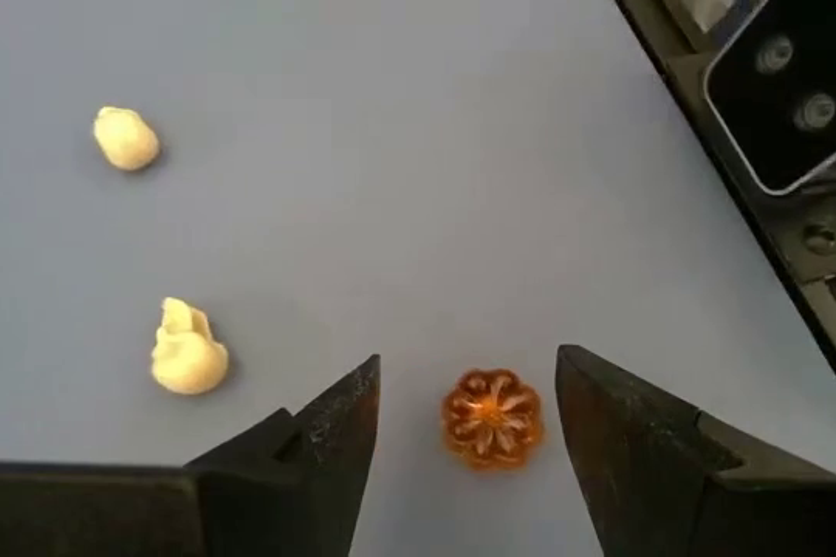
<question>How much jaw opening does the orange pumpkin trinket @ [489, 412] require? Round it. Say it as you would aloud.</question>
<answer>two centimetres</answer>
